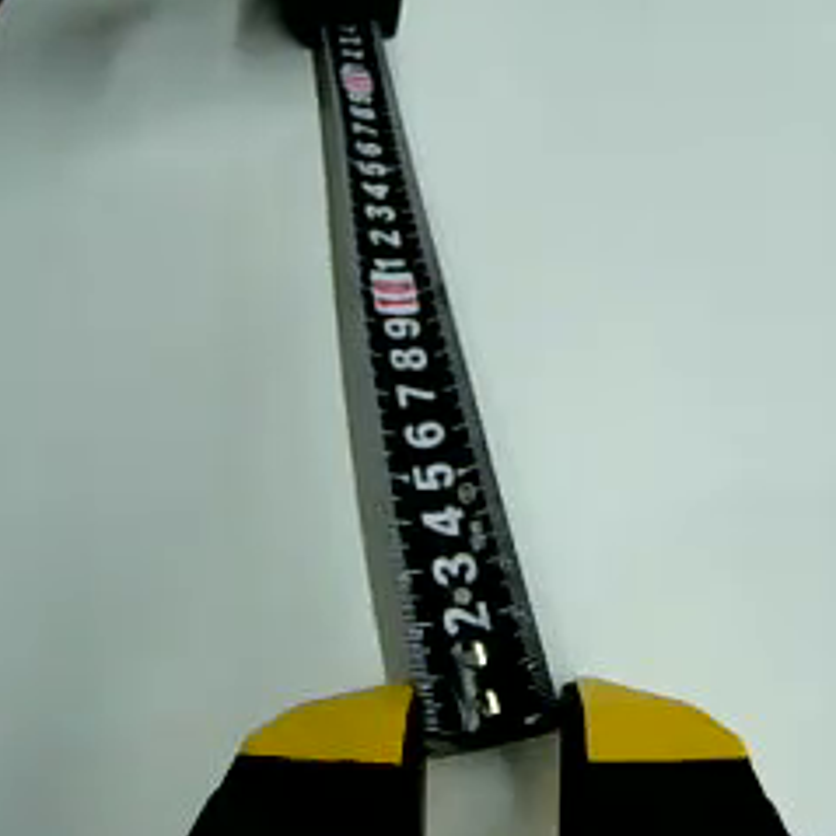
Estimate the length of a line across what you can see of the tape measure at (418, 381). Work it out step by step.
Physical size: about 2.5 cm
Edges: (351, 400), (462, 370)
Apparent size = sqrt((462 - 351)^2 + (400 - 370)^2) = 115 px
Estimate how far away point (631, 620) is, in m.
0.135
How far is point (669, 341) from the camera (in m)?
0.178
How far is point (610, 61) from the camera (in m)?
0.256
